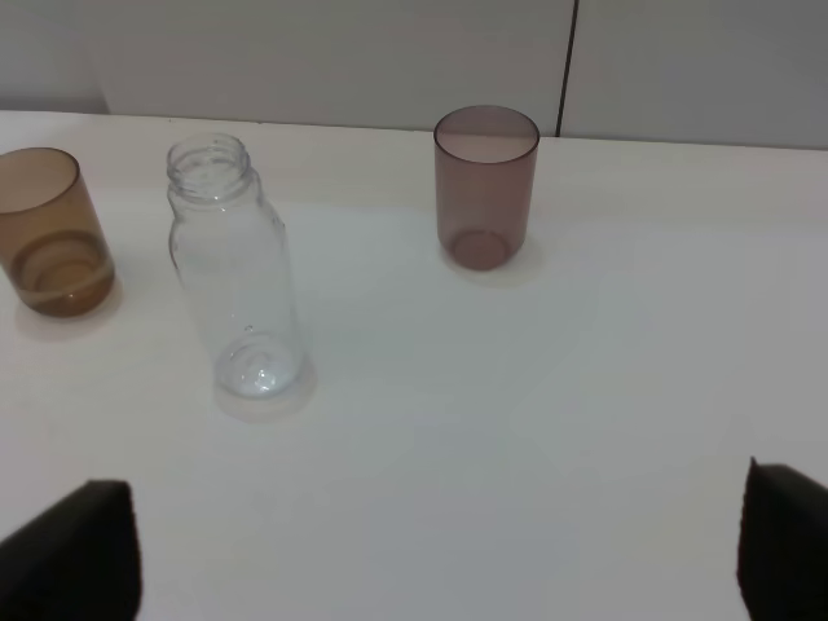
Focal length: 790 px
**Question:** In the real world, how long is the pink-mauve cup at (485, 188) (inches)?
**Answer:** The overall length of the pink-mauve cup at (485, 188) works out to 4.4 inches.

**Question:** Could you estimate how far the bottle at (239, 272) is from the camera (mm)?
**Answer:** The estimated depth of the bottle at (239, 272) from the camera is 407 millimeters.

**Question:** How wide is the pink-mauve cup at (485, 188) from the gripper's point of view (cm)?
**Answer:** Width-wise, the pink-mauve cup at (485, 188) comes in at 6.3 centimeters.

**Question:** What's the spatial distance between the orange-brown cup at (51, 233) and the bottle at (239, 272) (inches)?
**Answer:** A string stretched from the orange-brown cup at (51, 233) to the bottle at (239, 272) would measure 5.9 inches.

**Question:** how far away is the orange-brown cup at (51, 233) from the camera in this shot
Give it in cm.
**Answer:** The distance from the camera to the orange-brown cup at (51, 233) is 47.8 centimeters.

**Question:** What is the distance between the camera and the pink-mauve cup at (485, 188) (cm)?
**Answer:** The estimated depth of the pink-mauve cup at (485, 188) from the camera is 50.0 centimeters.

